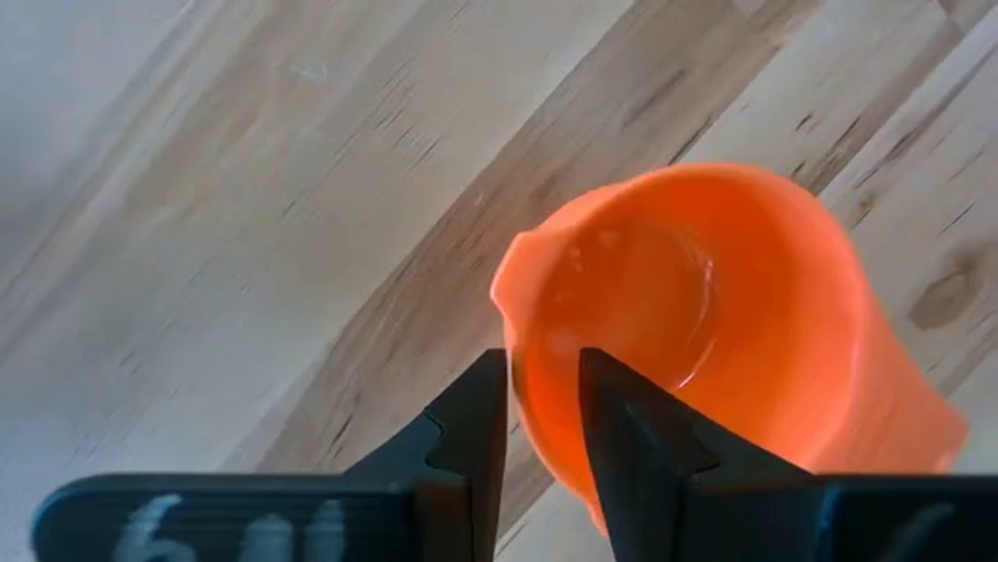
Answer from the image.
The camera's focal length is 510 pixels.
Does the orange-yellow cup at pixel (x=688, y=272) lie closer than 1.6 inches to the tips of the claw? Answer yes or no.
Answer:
no
